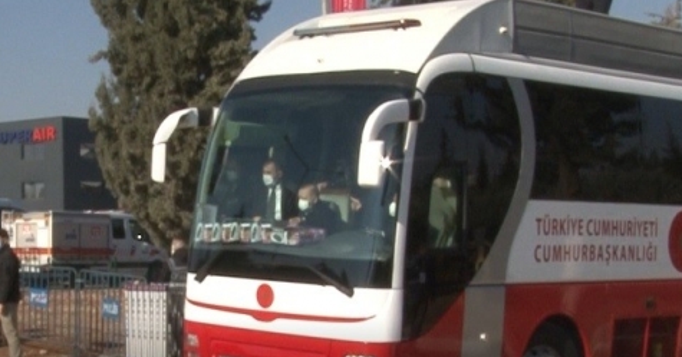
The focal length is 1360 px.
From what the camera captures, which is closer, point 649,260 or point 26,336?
point 649,260

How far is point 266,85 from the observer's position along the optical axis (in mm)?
12867

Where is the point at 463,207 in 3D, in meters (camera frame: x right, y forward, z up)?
(1.08, 12.18, -0.26)

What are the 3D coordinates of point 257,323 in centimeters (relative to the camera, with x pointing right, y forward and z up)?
(-75, 1224, -130)

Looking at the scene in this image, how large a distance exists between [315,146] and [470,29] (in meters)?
1.89

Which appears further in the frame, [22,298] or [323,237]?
[22,298]

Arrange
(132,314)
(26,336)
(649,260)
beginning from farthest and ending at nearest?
(26,336)
(132,314)
(649,260)

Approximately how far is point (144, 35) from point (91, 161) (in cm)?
3910

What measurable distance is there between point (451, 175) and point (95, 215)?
35.9 m

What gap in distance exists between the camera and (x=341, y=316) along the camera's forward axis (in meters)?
11.7

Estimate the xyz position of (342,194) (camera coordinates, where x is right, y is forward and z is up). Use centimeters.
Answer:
(1, 1181, -14)

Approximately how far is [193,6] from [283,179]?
16569 mm

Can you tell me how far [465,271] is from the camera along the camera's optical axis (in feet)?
40.0

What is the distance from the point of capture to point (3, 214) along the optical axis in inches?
1925

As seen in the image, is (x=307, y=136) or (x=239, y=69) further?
(x=239, y=69)

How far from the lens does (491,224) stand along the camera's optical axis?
491 inches

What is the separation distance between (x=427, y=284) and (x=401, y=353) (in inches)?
25.7

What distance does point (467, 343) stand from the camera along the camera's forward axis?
481 inches

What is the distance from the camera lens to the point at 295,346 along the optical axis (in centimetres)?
1199

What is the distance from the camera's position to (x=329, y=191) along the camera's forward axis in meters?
11.9

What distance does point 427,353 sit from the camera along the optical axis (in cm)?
1181

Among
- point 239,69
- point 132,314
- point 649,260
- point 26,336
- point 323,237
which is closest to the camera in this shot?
point 323,237

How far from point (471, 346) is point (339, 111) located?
2415mm
